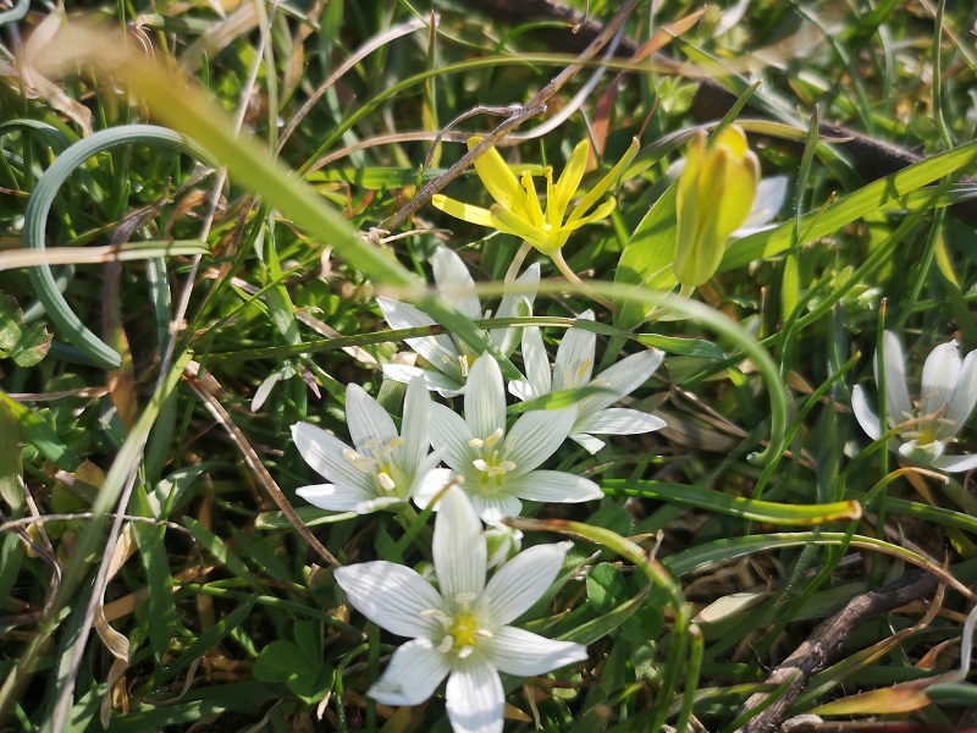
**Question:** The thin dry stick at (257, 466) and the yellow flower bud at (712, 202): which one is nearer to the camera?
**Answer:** The yellow flower bud

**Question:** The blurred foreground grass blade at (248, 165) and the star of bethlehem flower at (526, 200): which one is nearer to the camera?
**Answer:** The blurred foreground grass blade

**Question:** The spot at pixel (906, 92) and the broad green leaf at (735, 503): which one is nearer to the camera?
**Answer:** The broad green leaf at (735, 503)

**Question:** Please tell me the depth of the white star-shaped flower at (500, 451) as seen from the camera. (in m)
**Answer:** About 0.166 m

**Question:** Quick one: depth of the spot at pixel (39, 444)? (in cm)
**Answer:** About 16.4 cm

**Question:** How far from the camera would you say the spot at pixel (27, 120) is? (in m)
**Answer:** About 0.178 m

